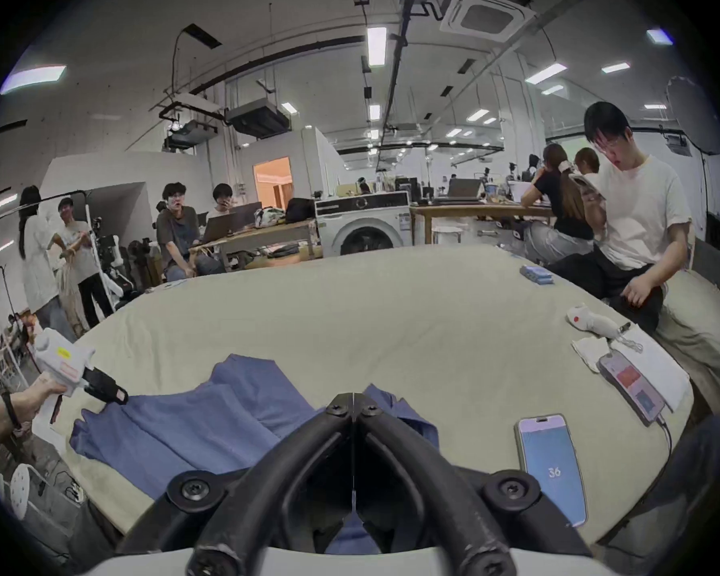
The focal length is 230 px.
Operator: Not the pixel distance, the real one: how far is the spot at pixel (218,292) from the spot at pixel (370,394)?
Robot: The actual distance between the spot at pixel (218,292) and the spot at pixel (370,394) is close to 79.4 cm.
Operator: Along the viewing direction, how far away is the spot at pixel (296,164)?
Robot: The depth of the spot at pixel (296,164) is 549.5 cm.
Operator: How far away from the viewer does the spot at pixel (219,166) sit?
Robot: From where the picture was taken, the spot at pixel (219,166) is about 481.0 cm away.
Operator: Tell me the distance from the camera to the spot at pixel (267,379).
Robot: From the viewpoint of this photo, the spot at pixel (267,379) is 32.3 cm away.
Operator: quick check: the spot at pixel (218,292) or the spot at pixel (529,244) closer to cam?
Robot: Depth-wise, of the spot at pixel (218,292) and the spot at pixel (529,244), the nearer is the spot at pixel (218,292).
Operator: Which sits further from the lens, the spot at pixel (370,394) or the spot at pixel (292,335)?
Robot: Comparing the spot at pixel (370,394) and the spot at pixel (292,335), the more distant object is the spot at pixel (292,335).
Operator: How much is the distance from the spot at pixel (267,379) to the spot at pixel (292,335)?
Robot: The distance separating the spot at pixel (267,379) and the spot at pixel (292,335) is roughly 14.1 cm.
